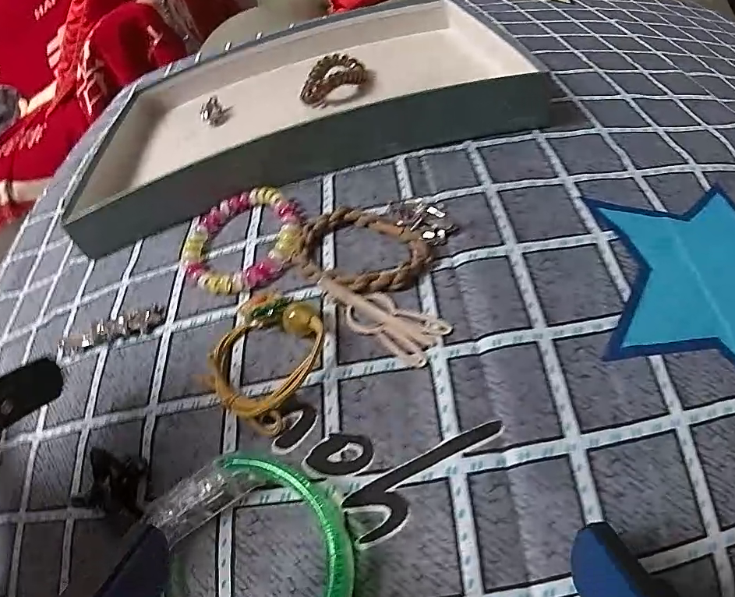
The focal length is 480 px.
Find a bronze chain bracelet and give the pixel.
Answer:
(333, 76)

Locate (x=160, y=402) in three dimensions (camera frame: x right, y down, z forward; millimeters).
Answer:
(-87, 41, 184)

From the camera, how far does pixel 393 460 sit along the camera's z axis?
0.147 metres

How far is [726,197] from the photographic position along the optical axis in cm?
19.3

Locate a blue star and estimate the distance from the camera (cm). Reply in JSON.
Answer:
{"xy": [709, 297], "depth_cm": 15.9}

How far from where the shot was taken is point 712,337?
0.486 ft

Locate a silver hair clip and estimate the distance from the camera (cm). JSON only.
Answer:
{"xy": [113, 332], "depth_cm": 22.0}

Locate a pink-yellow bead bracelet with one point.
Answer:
(242, 242)

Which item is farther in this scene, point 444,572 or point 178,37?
point 178,37

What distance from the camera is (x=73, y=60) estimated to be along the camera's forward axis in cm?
91.1

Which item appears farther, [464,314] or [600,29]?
[600,29]

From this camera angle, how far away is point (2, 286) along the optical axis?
11.60 inches

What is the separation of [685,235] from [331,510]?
0.615 ft

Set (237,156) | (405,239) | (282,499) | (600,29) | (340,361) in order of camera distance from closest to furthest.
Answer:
(282,499) → (340,361) → (405,239) → (237,156) → (600,29)

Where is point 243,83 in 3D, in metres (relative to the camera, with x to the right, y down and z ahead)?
(-0.108, -0.196, 0.390)

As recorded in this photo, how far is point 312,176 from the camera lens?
260 millimetres

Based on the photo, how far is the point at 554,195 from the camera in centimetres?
21.2

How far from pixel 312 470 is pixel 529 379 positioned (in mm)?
79

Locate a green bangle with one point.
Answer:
(296, 577)

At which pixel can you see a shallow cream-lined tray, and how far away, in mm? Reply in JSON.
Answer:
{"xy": [382, 118], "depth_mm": 237}

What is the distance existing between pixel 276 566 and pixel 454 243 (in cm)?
14.4

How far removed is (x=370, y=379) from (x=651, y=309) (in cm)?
11.1

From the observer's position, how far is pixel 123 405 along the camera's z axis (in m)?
0.189
